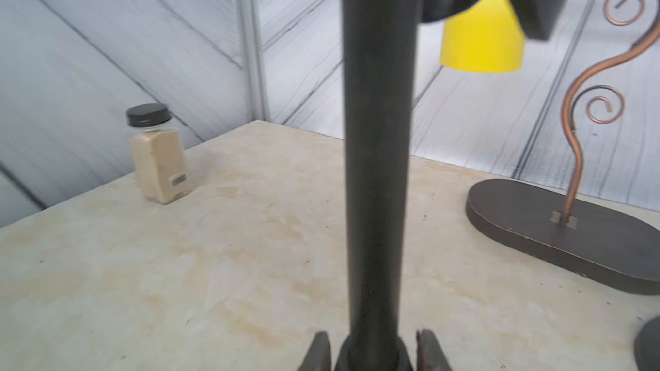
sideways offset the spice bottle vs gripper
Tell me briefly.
Estimate: 9.9 inches left.
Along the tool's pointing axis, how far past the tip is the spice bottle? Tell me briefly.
10.5 inches along the approach axis.
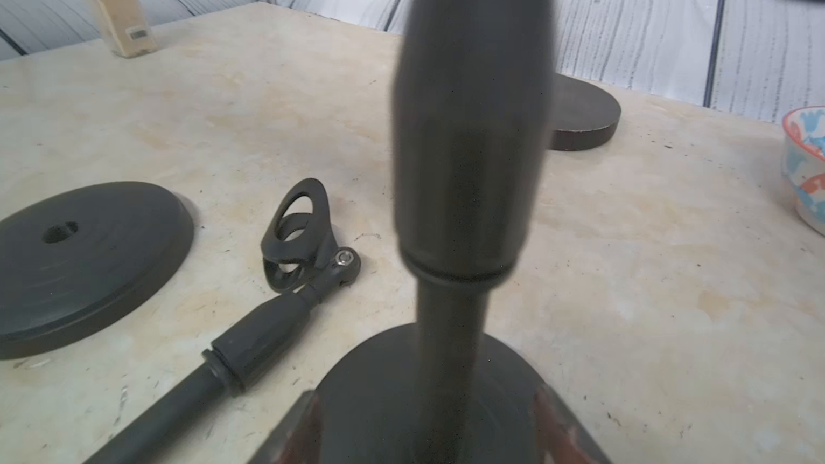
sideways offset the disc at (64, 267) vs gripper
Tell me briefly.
Estimate: 7.5 inches left.
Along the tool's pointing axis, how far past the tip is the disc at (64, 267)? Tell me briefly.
3.4 inches along the approach axis.
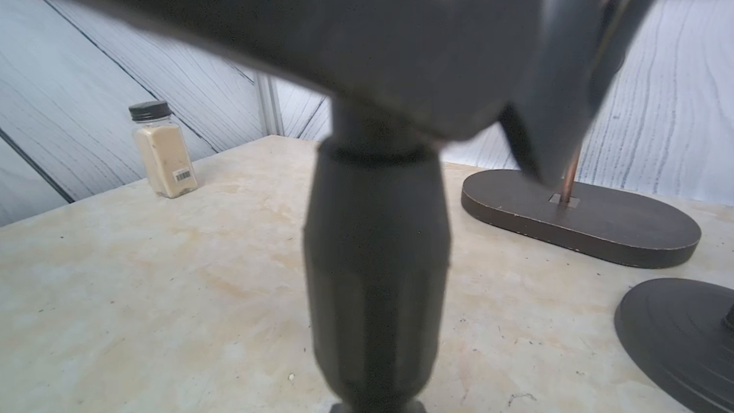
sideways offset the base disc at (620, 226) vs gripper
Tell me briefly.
Estimate: 8.6 inches right.
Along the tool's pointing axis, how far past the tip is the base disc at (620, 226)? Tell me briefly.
8.1 inches along the approach axis.
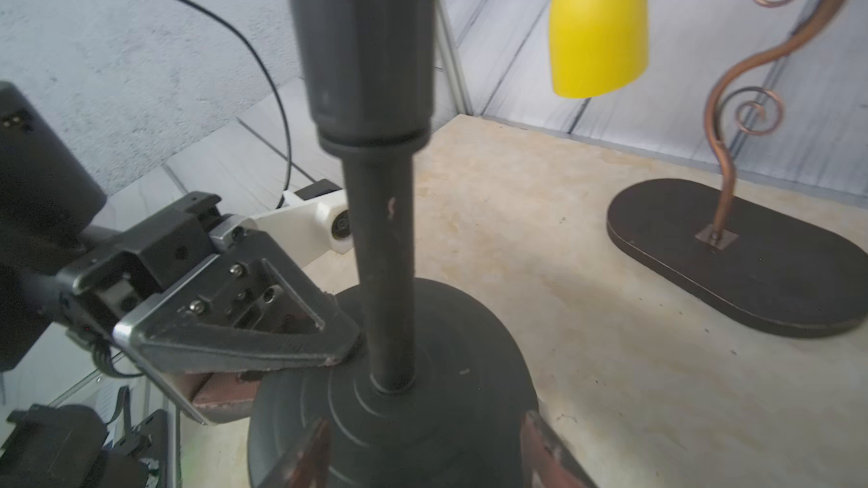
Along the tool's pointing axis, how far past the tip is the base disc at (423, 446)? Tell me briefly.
0.3 inches along the approach axis.
